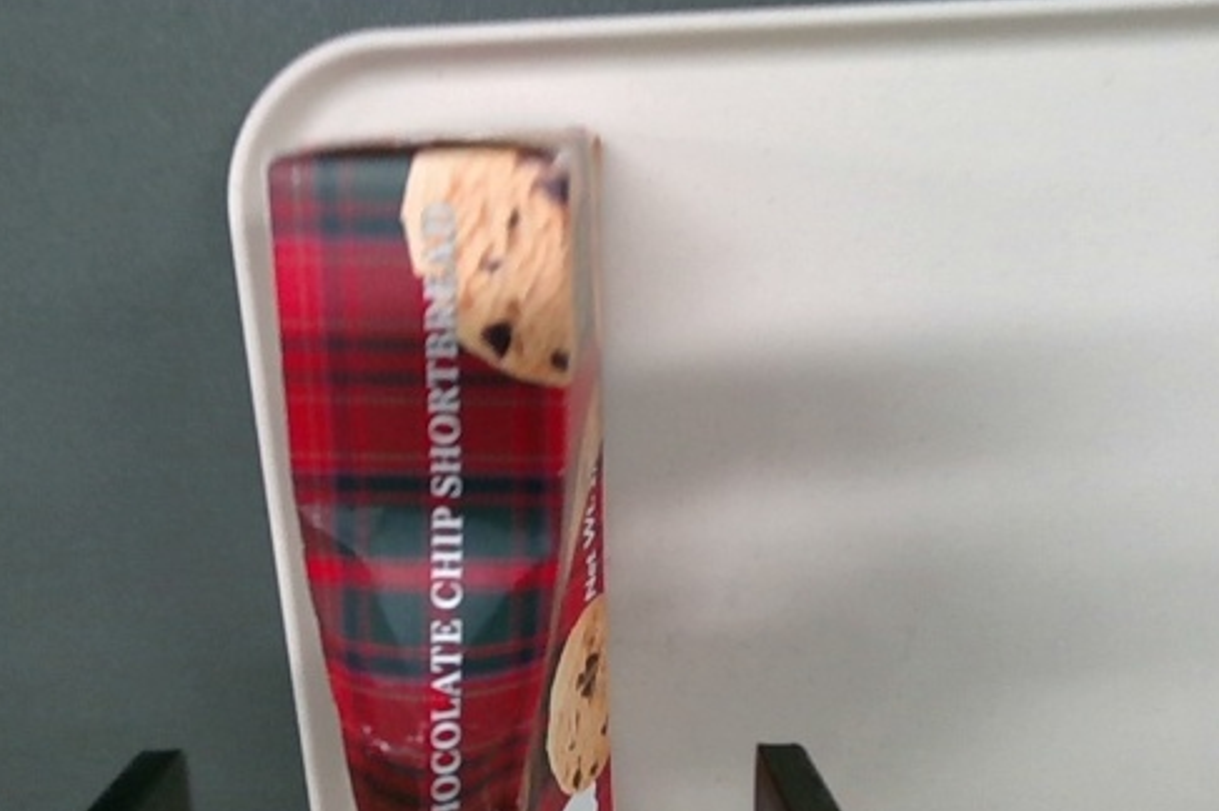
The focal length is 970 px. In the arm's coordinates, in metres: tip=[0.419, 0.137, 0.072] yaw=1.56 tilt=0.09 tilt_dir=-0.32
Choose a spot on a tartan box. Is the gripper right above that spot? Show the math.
Tartan box: pixel (444, 554)
Going straight down, the gripper lands at: (466, 752)
Offset right in the picture ≈ 0.000 m
Offset up in the picture ≈ 0.043 m
Picture right, in the arm's axes = (cos(yaw), sin(yaw)) = (cos(1.56), sin(1.56)) = (0.011, 1.000)
Picture up, in the arm's axes = (-sin(yaw), cos(yaw)) = (-1.000, 0.011)
Move = offset right × picture right + offset up × picture up = 0.000 × (0.011, 1.000) + 0.043 × (-1.000, 0.011) = (-0.043, 0.000) m
New position = tip + move = (0.419, 0.137) + (-0.043, 0.000) = (0.376, 0.137) m
Length of the move = √((-0.043)² + 0.000²) = 0.043 m
Lined up (within 0.02 m)? 0.043 ≥ 0.02, so no
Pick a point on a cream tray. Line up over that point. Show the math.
Cream tray: pixel (979, 451)
Going straight down, the gripper lands at: (466, 752)
Offset right in the picture ≈ 0.109 m
Offset up in the picture ≈ 0.035 m
Picture right, in the arm's axes = (cos(yaw), sin(yaw)) = (cos(1.56), sin(1.56)) = (0.011, 1.000)
Picture up, in the arm's axes = (-sin(yaw), cos(yaw)) = (-1.000, 0.011)
Move = offset right × picture right + offset up × picture up = 0.109 × (0.011, 1.000) + 0.035 × (-1.000, 0.011) = (-0.034, 0.109) m
New position = tip + move = (0.419, 0.137) + (-0.034, 0.109) = (0.385, 0.246) m
Length of the move = √((-0.034)² + 0.109²) = 0.114 m
Lined up already (within 0.02 m)? 0.114 ≥ 0.02, so no
